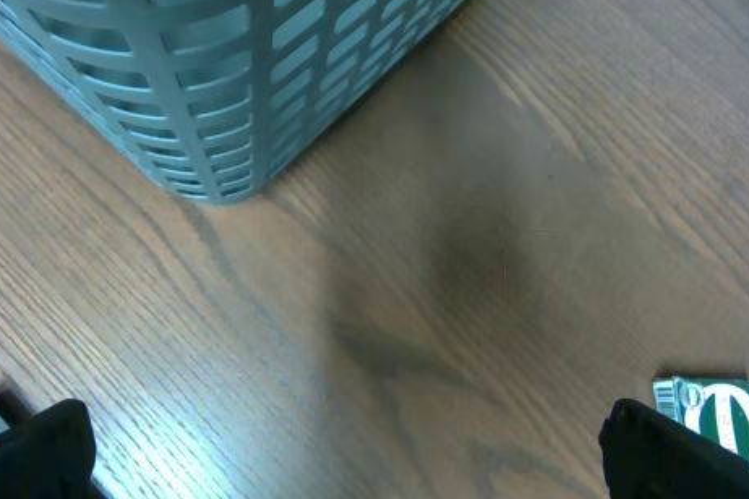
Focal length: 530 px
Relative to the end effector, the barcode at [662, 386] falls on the right.
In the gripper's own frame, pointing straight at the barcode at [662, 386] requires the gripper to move down.
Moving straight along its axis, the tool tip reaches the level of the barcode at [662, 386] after 7.7 inches.
